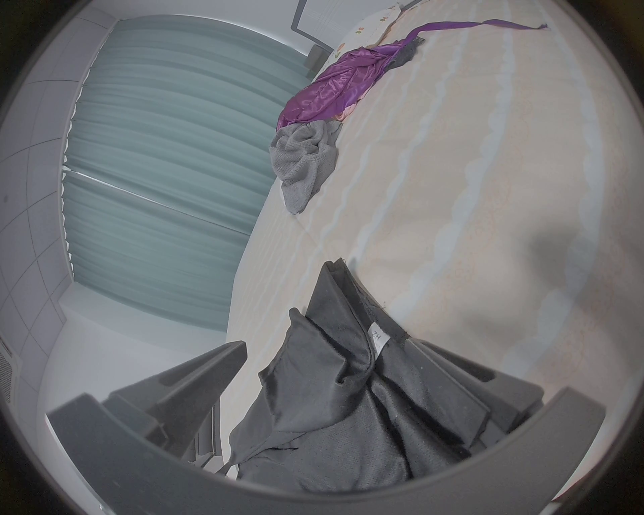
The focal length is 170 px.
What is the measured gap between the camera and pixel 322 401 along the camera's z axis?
12.9 centimetres

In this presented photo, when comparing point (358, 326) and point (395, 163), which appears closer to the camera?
point (358, 326)

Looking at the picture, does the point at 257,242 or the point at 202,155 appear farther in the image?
the point at 202,155

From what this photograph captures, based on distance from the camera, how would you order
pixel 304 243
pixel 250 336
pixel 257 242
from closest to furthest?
pixel 304 243
pixel 250 336
pixel 257 242

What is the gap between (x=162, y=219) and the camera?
1203 mm

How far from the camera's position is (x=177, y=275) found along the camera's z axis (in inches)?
59.84

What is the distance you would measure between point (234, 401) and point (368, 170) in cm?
69.1

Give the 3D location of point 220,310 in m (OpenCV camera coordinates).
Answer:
(-1.277, 0.676, 1.963)

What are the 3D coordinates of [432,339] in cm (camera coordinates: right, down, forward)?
(6.9, 5.1, 9.0)

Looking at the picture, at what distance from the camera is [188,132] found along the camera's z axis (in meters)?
0.929

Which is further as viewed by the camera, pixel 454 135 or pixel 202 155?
pixel 202 155

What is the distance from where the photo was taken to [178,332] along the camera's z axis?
1.759 metres

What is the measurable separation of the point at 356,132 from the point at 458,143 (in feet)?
0.713

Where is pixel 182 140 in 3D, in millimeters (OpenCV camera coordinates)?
(-1056, -890, 944)

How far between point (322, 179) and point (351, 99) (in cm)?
23.2

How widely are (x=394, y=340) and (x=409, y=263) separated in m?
0.057

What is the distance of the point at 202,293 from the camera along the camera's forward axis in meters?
1.743

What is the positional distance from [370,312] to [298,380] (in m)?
0.119

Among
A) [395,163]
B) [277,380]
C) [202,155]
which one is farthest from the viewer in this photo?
[202,155]

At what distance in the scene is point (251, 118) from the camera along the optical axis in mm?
1044

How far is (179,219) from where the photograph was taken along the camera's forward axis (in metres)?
1.263

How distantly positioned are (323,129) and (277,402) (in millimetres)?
508

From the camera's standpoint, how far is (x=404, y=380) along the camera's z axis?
9.0 cm
